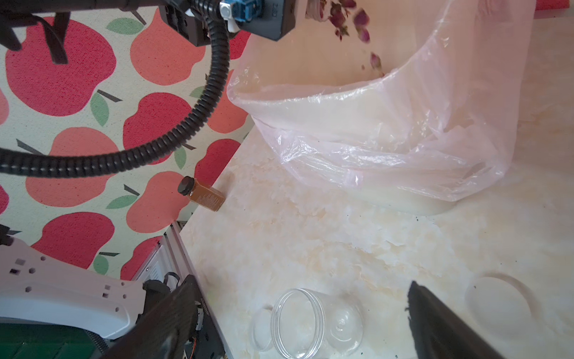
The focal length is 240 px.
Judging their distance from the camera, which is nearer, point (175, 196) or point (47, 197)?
point (47, 197)

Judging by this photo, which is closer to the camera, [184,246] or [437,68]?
[437,68]

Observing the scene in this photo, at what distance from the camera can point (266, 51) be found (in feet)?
0.857

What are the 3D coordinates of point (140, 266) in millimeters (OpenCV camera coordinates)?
(-431, 237, 751)

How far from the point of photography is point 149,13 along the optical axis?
53.0 centimetres

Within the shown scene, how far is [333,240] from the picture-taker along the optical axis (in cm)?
40.8

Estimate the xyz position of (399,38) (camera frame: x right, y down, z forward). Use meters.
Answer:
(0.144, -0.168, 0.290)

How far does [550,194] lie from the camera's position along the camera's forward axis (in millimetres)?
262

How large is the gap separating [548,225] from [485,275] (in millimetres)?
84

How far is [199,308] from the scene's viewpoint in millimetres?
517

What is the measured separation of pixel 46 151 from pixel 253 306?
53.0 cm

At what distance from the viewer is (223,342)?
1.509ft

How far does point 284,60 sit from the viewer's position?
0.272 m

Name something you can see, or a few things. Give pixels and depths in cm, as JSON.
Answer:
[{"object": "small brown bottle", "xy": [201, 198], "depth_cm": 60.2}]

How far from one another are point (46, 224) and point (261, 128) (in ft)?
2.096

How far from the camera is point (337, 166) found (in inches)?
7.95

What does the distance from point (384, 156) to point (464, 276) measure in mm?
223

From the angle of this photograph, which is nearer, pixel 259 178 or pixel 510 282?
pixel 510 282
